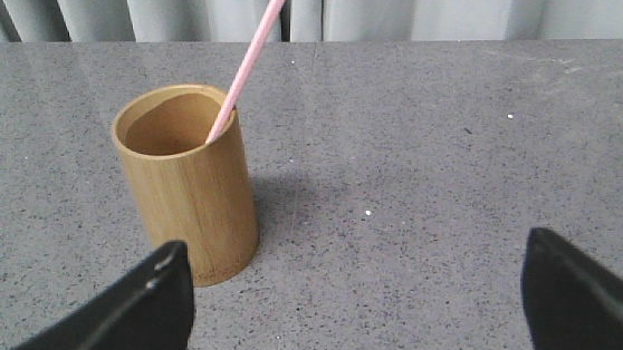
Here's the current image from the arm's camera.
Estimate the camera's range to the bamboo cup @ [190, 185]. Answer: about 0.35 metres
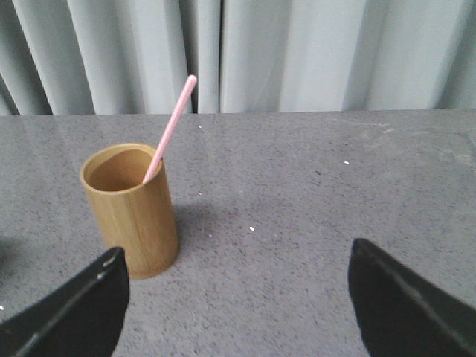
Estimate the camera's range to the bamboo cup @ [132, 211]. Answer: about 0.35 metres
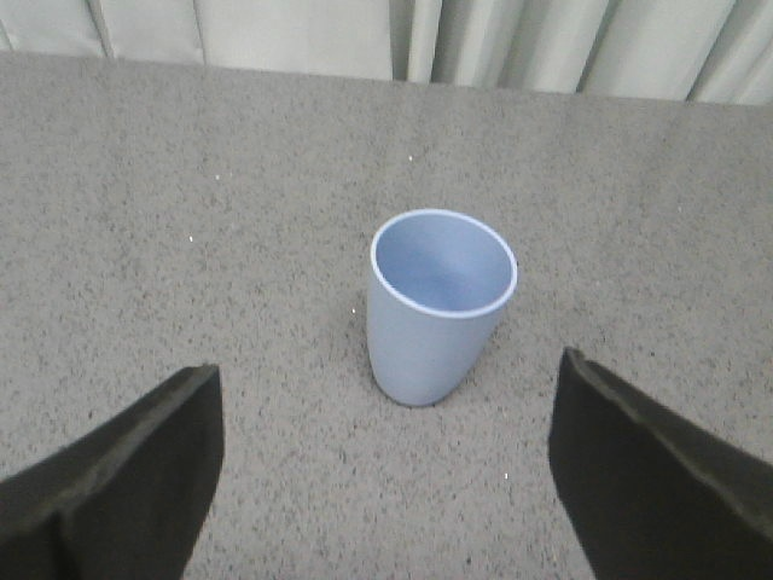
Estimate the camera's range to the cup @ [443, 271]. Answer: about 0.36 metres
